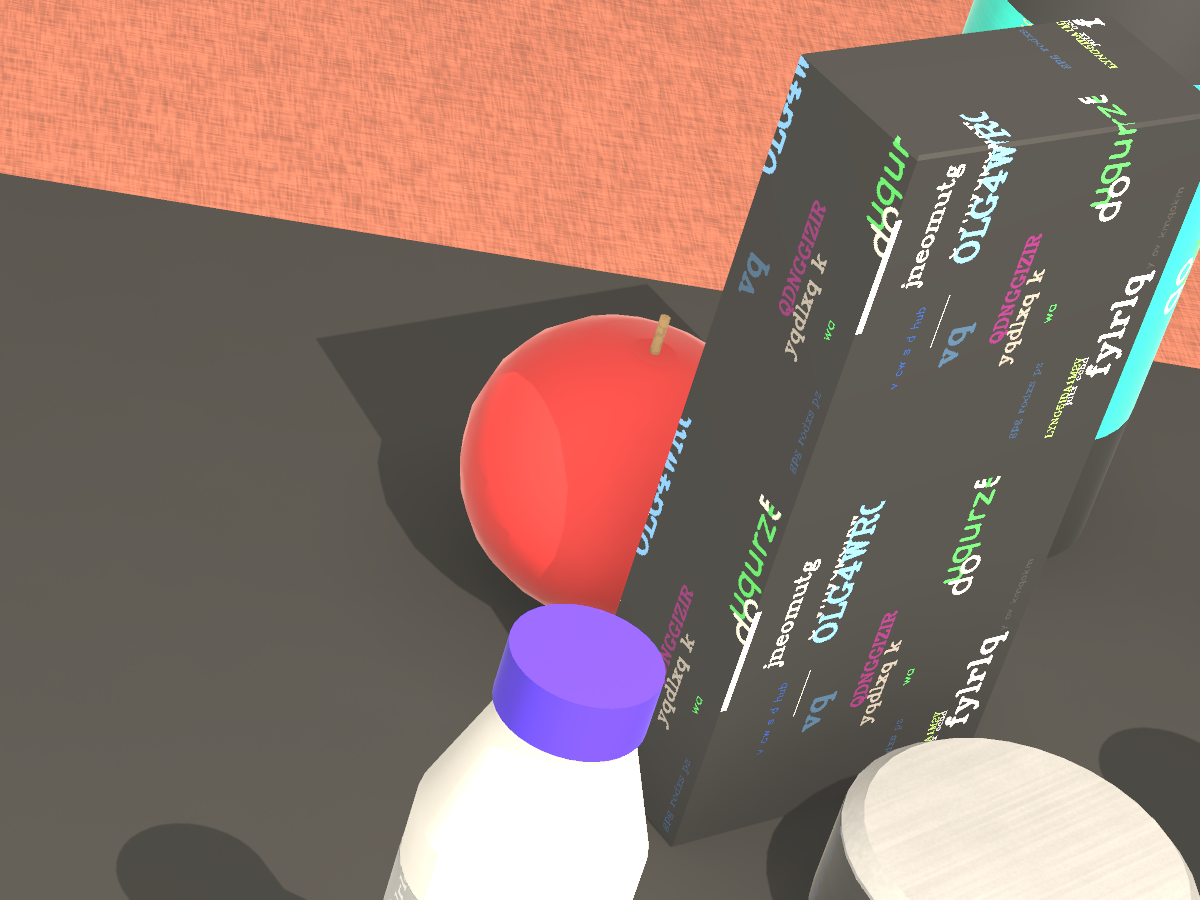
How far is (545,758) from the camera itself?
0.715 meters

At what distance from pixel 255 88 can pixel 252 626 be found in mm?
1957

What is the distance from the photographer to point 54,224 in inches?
40.87

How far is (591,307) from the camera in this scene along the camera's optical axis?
1.074m

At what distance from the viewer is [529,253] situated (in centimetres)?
275.9

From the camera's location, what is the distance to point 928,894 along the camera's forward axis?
2.785ft

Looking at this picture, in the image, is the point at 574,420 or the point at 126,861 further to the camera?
the point at 574,420

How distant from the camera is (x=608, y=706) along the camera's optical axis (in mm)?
706

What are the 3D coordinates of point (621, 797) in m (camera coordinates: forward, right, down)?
(0.723, 0.004, 0.065)

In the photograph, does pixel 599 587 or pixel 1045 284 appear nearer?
pixel 1045 284

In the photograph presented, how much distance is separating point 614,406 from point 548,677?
21.4 centimetres

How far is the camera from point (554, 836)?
718 mm

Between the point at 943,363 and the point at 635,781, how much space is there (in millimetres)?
152

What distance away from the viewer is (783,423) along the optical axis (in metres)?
0.837

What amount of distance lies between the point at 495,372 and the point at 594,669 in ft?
0.777

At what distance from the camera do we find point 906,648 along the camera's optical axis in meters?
0.899

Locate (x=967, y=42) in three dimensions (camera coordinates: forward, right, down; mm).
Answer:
(835, 79, -88)

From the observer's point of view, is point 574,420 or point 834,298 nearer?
point 834,298

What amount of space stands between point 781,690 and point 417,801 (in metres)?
0.164

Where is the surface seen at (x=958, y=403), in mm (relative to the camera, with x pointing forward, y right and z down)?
(850, 79, -10)

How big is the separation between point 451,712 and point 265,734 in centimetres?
4.8
